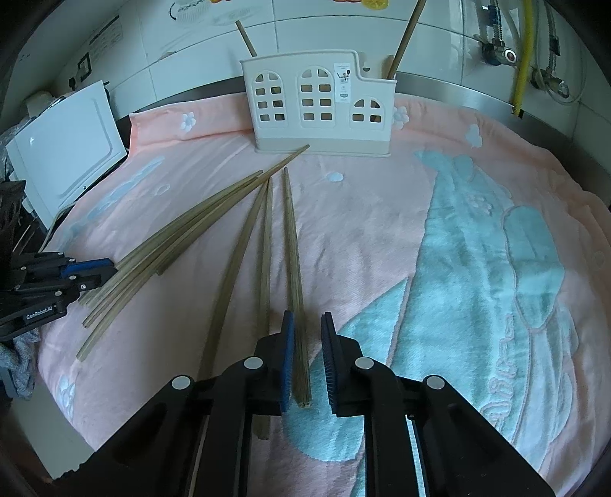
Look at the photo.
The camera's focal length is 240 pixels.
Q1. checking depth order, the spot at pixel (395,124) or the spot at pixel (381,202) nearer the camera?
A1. spot at pixel (381,202)

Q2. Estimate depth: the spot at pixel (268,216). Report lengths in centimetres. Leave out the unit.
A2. 20

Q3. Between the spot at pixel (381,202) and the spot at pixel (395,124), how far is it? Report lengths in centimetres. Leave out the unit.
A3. 23

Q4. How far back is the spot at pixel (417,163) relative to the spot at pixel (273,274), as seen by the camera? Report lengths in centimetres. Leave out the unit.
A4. 11

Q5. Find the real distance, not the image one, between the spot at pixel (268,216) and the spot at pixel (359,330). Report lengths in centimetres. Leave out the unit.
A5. 13

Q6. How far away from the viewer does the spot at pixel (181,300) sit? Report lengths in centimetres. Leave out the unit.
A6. 15

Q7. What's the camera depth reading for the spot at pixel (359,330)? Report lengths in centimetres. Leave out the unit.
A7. 13

